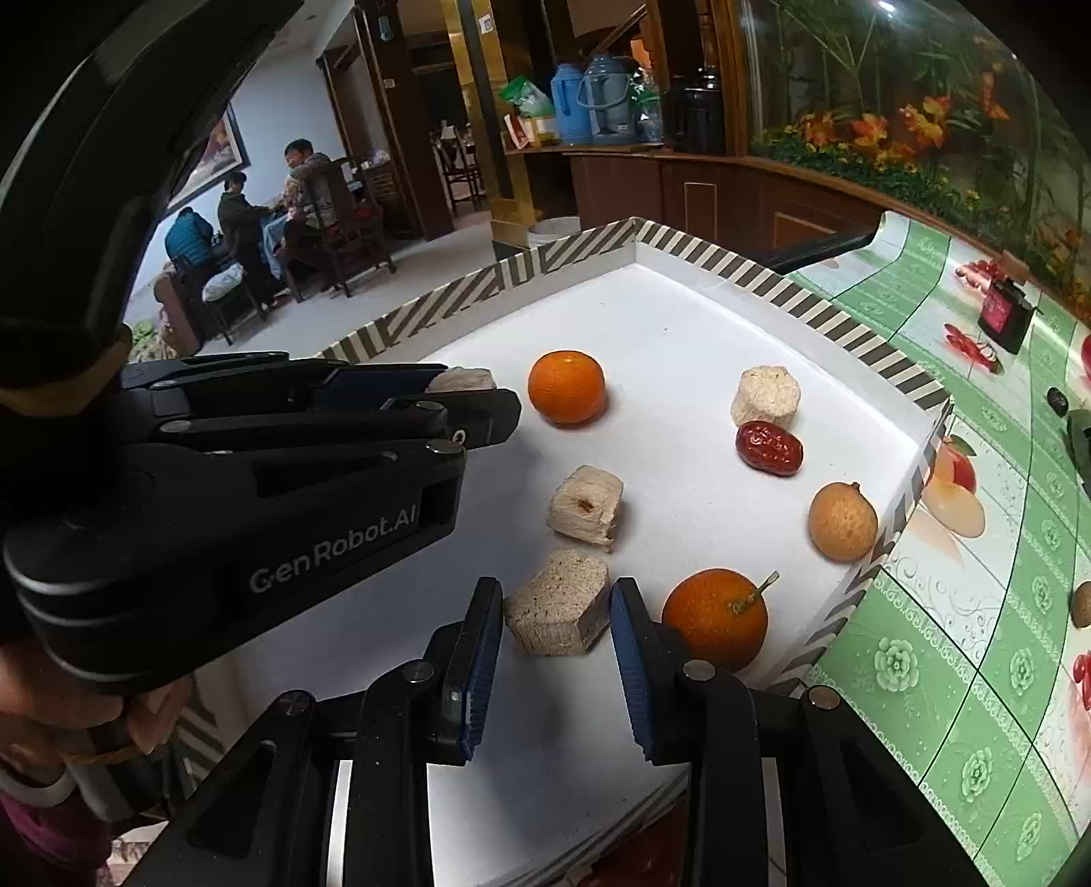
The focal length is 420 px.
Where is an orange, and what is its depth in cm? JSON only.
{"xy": [566, 386], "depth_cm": 16.3}
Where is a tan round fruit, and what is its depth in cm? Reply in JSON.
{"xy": [843, 525], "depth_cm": 11.5}
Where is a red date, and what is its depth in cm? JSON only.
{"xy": [767, 447], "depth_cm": 14.5}
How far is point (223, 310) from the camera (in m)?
2.491
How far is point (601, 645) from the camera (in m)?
0.123
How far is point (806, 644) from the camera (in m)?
0.097
